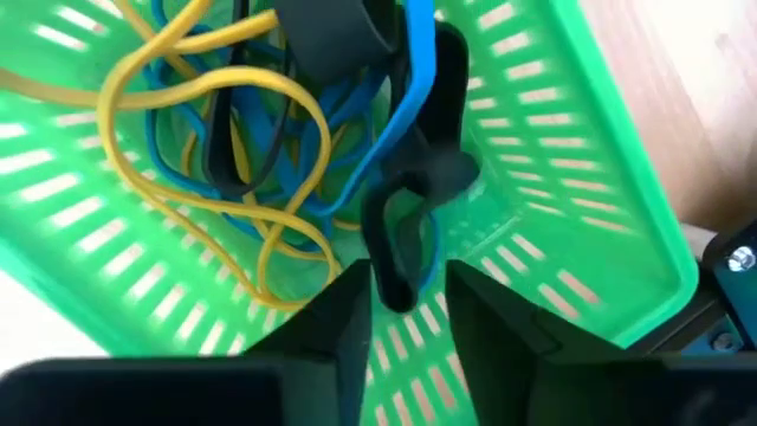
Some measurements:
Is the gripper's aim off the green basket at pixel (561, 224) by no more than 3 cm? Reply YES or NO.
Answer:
NO.
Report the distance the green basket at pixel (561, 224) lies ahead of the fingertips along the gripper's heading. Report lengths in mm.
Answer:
16
